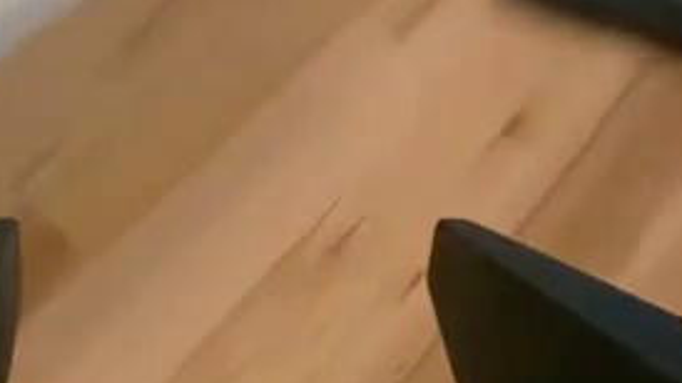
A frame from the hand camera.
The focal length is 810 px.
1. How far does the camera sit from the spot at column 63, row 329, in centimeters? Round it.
roughly 25cm
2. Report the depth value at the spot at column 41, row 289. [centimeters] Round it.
roughly 25cm
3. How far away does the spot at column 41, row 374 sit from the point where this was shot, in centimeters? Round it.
roughly 24cm
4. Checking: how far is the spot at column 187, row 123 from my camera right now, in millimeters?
roughly 289mm
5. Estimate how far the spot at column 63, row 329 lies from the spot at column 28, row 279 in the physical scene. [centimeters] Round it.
roughly 2cm
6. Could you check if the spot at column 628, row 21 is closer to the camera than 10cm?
no
